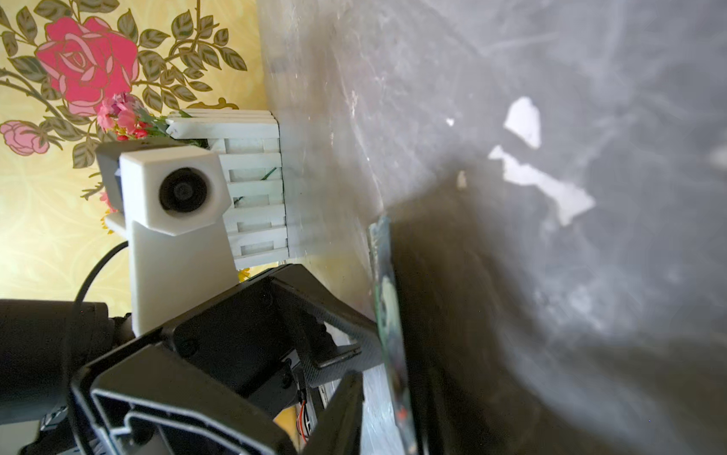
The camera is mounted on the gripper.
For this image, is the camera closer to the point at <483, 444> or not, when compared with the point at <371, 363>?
yes

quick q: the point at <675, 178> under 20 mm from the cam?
no

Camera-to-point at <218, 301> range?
155 mm

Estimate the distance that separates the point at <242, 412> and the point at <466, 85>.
120 mm

